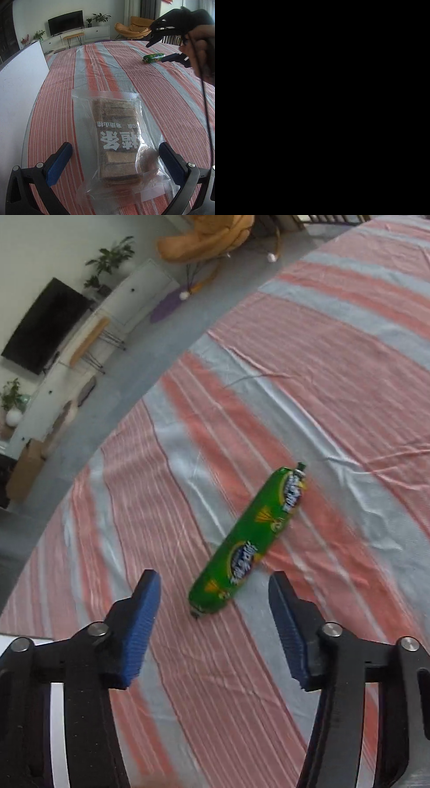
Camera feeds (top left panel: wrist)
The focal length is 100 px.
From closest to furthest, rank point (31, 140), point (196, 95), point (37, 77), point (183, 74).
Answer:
point (31, 140), point (196, 95), point (37, 77), point (183, 74)

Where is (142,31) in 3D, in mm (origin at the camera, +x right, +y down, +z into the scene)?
(562, -1327, 1333)

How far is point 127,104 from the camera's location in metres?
0.120

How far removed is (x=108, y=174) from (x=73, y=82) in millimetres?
175

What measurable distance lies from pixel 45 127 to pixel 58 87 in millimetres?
88

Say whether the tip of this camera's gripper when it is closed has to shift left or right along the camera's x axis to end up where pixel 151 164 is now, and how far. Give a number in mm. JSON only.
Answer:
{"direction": "right", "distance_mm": 38}

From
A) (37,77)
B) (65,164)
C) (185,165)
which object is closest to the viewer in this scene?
(185,165)

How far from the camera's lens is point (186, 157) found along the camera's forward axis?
0.089 metres

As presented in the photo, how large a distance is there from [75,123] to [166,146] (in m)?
0.115

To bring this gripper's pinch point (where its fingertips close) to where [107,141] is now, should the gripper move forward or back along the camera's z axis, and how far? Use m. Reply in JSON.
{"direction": "back", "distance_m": 0.041}

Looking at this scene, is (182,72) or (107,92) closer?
(107,92)

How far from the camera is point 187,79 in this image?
7.66 inches

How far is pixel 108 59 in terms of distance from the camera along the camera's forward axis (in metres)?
0.253

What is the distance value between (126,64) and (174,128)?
0.178m

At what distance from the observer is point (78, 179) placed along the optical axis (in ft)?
0.287

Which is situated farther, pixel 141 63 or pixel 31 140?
pixel 141 63

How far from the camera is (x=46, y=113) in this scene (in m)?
0.148

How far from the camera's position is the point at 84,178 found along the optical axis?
89 mm

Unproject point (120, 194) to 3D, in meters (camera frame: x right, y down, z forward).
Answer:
(0.011, 0.088, 0.075)

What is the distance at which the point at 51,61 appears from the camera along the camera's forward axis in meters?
0.296

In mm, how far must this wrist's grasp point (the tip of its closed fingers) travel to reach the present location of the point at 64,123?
74

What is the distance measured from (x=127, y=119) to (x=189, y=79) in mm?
230

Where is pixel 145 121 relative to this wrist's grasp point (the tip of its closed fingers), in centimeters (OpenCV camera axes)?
(4.1, -2.3, 0.0)

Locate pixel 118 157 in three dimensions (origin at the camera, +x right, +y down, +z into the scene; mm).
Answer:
(9, 43, 79)

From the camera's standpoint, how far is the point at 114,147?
84mm

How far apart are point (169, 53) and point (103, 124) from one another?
402mm

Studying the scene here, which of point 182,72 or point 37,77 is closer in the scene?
point 37,77
